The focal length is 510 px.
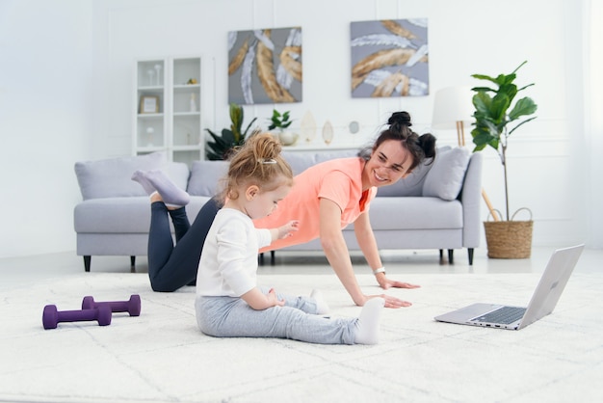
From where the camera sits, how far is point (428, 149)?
1.70 m

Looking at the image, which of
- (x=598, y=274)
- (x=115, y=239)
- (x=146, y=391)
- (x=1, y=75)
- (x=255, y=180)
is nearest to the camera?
(x=146, y=391)

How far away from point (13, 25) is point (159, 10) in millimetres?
1653

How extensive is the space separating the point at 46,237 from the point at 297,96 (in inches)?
112

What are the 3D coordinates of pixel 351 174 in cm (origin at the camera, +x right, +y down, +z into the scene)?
(17, -9, 173)

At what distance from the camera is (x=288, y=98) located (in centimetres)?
541

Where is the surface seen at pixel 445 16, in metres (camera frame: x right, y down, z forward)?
(1.48, -1.89, 5.26)

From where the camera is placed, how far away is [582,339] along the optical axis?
125 centimetres

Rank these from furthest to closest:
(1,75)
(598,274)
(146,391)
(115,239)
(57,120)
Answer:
1. (57,120)
2. (1,75)
3. (115,239)
4. (598,274)
5. (146,391)

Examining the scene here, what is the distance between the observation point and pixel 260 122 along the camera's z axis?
546 centimetres

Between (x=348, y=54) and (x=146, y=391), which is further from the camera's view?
(x=348, y=54)

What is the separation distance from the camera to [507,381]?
93 cm

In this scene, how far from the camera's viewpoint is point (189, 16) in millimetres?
5684

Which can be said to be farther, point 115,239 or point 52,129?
point 52,129

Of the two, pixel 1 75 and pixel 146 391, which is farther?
pixel 1 75

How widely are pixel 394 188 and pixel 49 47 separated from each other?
12.0ft

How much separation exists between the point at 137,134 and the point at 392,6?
3025 mm

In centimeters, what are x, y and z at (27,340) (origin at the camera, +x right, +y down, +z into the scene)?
(-70, 35, 130)

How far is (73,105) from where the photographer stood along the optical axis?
215 inches

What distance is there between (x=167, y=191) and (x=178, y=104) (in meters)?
3.68

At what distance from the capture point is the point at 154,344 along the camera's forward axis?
1.23 metres

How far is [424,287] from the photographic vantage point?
7.30 feet

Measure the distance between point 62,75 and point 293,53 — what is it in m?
2.39
